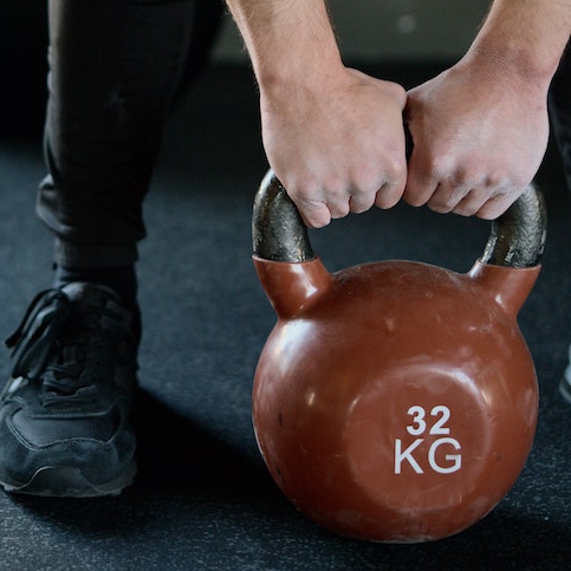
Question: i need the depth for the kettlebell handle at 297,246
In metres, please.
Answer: 1.30

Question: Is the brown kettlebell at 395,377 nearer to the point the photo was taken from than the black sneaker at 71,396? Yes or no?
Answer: Yes

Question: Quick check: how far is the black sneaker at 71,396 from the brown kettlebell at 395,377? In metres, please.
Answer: 0.32

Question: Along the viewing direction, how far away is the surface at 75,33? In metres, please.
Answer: 1.53

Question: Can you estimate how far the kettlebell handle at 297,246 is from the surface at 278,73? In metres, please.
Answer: 0.13

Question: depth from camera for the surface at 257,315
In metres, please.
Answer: 1.77

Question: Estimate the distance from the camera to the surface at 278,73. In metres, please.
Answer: 1.27

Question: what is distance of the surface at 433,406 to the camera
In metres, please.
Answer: 1.24

